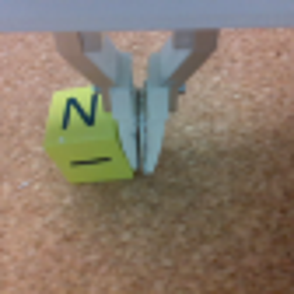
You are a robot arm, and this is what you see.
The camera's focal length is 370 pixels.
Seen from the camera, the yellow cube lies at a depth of 176 mm.
